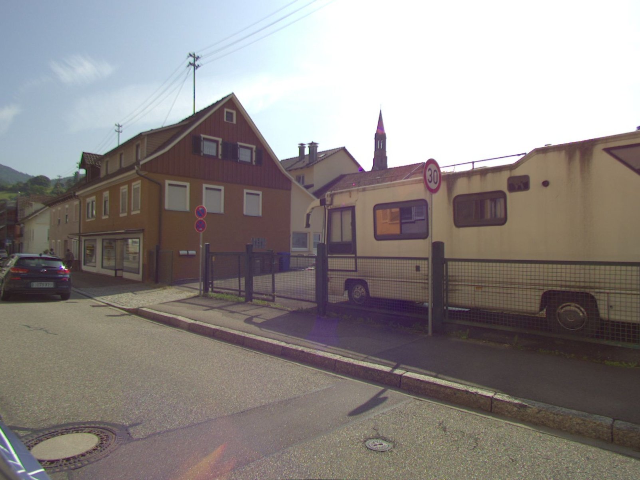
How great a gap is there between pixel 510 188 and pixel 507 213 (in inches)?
17.1

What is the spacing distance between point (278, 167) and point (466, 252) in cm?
1723

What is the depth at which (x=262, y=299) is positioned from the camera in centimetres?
1089

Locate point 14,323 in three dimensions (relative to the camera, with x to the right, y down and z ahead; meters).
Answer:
(-6.42, 1.70, 8.40)

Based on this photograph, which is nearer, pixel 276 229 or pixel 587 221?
pixel 587 221

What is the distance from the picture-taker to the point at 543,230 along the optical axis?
6.75 m

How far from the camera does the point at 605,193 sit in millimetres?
6094

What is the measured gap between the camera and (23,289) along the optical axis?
448 inches

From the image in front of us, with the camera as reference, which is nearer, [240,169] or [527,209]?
[527,209]

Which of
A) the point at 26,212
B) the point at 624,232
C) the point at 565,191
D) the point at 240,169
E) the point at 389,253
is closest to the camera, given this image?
the point at 624,232

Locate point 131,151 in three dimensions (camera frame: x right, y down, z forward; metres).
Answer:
(-10.58, -4.85, 22.39)

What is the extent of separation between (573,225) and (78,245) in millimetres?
30357

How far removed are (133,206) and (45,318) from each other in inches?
458

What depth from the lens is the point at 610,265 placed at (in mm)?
6158

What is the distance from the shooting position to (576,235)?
6390mm

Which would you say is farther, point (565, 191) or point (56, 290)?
point (56, 290)

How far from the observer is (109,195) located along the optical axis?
22752 mm

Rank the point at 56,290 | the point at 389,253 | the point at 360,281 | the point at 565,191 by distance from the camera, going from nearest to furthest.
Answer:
the point at 565,191 < the point at 389,253 < the point at 360,281 < the point at 56,290

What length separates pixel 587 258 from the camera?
6307 millimetres

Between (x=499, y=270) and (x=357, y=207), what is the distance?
140 inches

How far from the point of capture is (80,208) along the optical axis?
91.1 ft

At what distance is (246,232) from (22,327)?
1447 cm

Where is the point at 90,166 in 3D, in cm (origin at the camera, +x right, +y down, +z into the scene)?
(-1663, -520, 2888)
